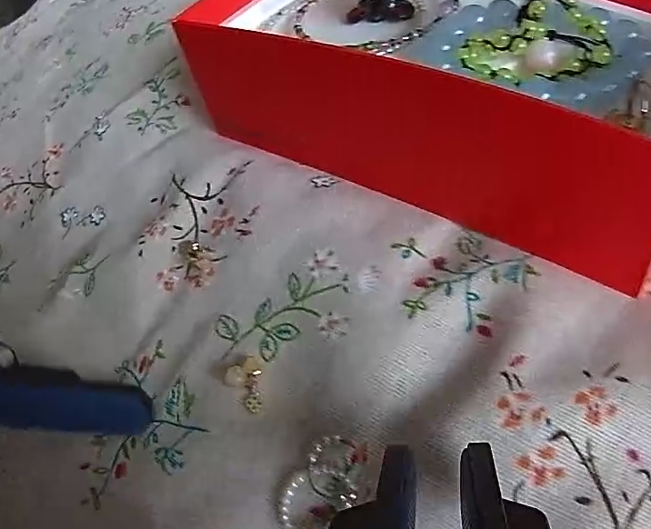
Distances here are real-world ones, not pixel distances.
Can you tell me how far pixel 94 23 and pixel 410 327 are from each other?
1.125 ft

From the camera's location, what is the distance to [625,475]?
0.366ft

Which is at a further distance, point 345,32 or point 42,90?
point 42,90

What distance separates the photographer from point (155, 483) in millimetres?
148

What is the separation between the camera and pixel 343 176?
0.193 meters

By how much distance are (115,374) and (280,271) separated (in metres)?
0.065

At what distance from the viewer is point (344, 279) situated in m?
0.168

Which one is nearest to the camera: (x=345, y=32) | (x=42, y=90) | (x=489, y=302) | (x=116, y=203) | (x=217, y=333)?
(x=489, y=302)

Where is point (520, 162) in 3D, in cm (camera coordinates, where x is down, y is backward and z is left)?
(-2.7, -13.5, -4.9)

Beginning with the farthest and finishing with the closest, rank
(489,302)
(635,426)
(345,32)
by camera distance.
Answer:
(345,32), (489,302), (635,426)

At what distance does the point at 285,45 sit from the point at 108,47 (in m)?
0.205

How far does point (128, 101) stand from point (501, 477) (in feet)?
0.762

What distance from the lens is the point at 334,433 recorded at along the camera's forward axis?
0.142 metres

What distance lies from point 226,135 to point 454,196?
106 mm

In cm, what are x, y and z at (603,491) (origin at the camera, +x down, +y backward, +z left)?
(5.3, -11.1, -6.4)

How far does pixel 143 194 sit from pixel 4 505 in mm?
127

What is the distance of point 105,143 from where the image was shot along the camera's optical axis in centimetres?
24.2

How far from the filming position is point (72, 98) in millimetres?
284

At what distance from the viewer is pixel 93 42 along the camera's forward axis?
12.99 inches

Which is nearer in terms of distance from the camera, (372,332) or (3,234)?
(372,332)

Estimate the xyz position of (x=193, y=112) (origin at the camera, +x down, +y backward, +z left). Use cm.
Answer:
(-6.9, -24.3, 6.2)

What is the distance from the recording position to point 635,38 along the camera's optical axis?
150 mm

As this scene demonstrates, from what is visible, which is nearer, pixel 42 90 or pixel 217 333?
pixel 217 333
